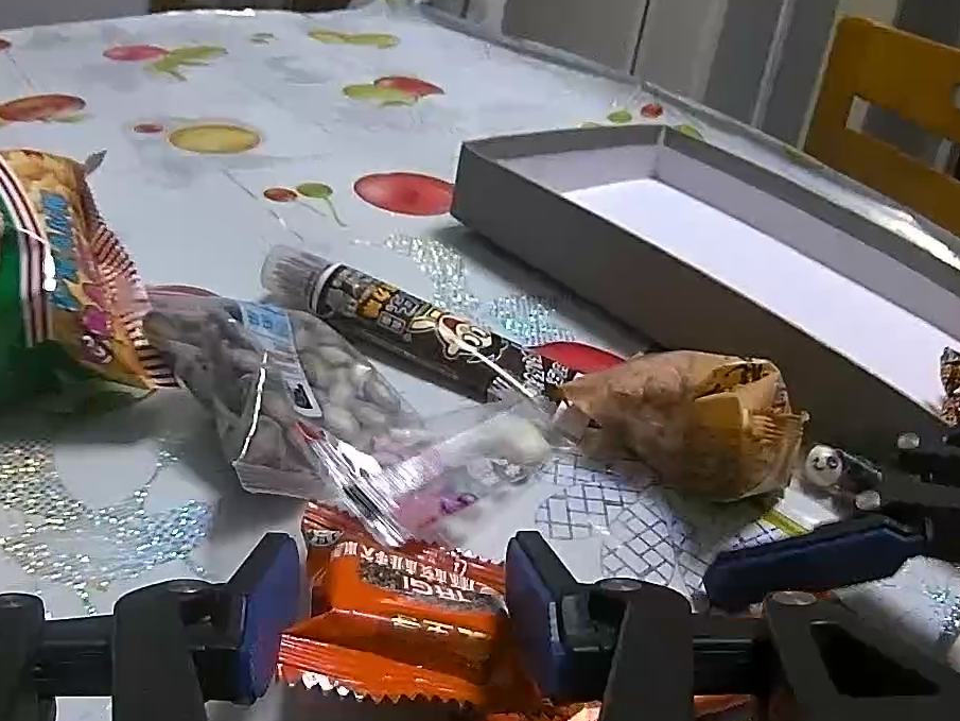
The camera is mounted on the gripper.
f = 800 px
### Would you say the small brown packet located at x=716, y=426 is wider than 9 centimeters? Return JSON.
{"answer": false}

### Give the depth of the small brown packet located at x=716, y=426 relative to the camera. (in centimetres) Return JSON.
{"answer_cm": 22.5}

